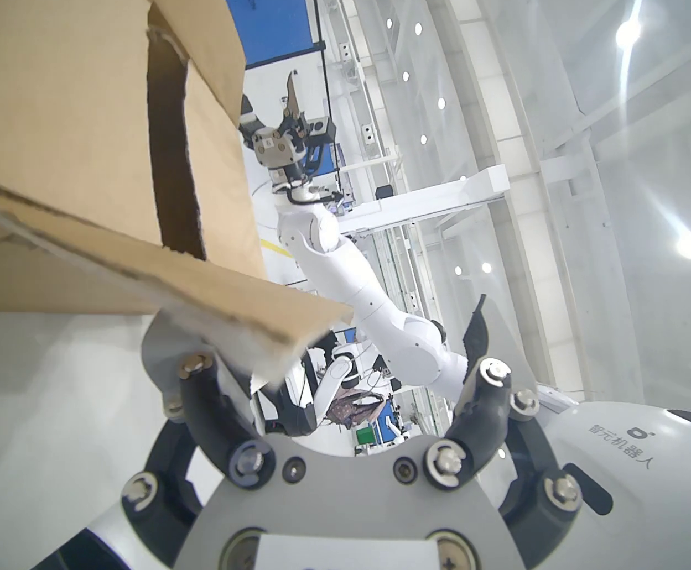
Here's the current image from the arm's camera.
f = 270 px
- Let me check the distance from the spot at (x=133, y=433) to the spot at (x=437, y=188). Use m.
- About 8.37 metres
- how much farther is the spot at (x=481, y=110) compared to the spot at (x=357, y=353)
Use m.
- About 5.32 metres
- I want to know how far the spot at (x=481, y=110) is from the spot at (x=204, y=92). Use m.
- About 9.45 metres
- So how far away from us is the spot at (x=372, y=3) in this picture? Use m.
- About 7.90 metres
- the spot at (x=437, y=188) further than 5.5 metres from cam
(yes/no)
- Yes
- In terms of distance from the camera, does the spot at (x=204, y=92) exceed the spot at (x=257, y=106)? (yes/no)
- No
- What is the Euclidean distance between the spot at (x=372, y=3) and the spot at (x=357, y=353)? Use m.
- About 11.30 metres
